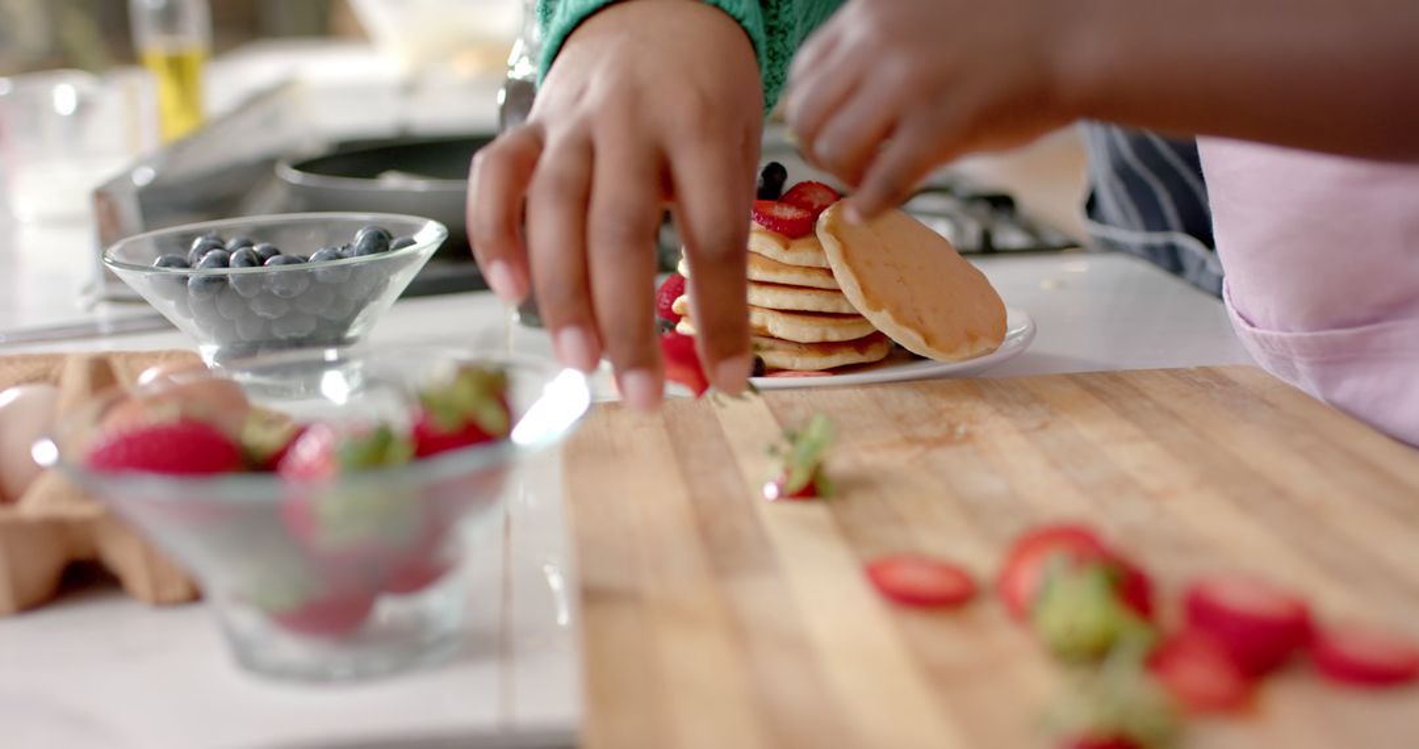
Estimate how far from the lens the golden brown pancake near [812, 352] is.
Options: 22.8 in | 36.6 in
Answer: 36.6 in
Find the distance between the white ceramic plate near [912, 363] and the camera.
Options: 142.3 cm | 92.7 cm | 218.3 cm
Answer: 92.7 cm
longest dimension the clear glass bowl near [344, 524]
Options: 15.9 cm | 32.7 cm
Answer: 15.9 cm
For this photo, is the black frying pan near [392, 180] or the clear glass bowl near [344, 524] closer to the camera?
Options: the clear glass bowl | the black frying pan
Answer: the clear glass bowl
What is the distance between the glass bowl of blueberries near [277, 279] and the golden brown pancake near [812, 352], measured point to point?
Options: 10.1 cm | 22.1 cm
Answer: 22.1 cm
